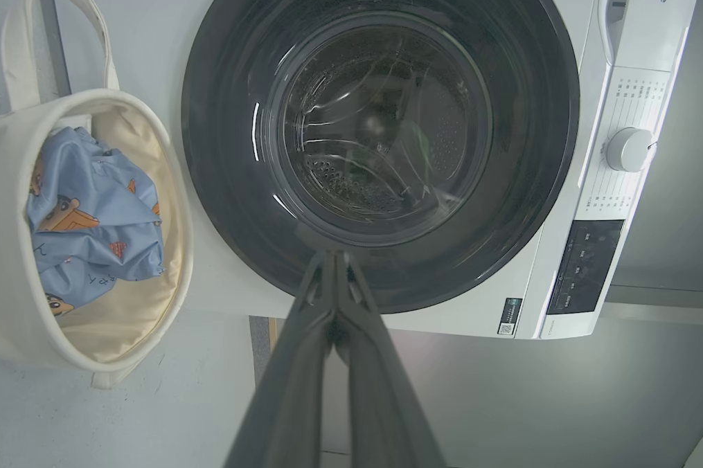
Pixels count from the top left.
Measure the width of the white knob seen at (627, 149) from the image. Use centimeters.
The white knob seen at (627, 149): about 5.1 cm.
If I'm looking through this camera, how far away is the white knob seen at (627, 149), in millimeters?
Estimated at 406 mm.
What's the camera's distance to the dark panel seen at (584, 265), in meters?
It's about 0.490 m away.
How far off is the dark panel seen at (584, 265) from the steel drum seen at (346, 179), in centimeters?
roughly 37.2 cm
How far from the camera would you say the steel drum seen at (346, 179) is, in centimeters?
It's roughly 49.9 cm from the lens.
